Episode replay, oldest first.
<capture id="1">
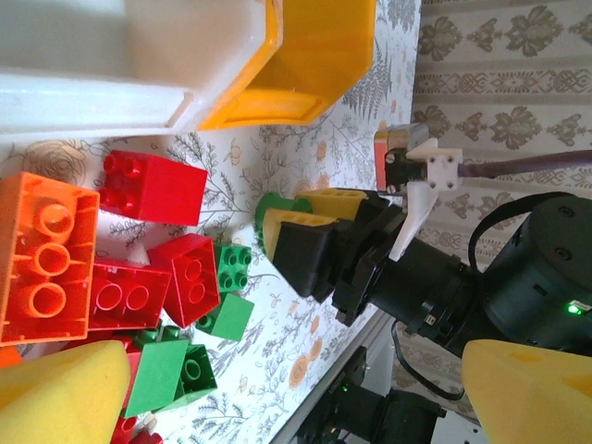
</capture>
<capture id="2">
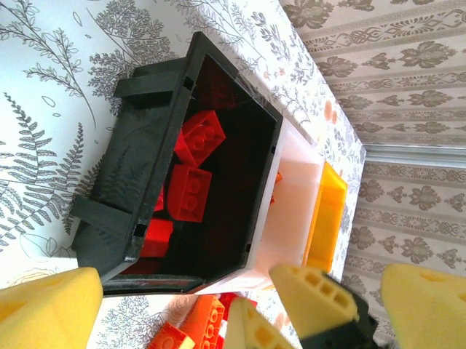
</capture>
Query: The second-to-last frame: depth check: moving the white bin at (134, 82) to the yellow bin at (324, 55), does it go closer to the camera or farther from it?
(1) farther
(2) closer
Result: 1
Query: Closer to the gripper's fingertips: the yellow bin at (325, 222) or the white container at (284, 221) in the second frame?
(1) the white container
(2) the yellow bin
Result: 1
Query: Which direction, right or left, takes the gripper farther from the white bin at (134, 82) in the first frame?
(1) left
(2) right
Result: 2
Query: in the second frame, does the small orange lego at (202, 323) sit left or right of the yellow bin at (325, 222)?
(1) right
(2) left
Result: 2
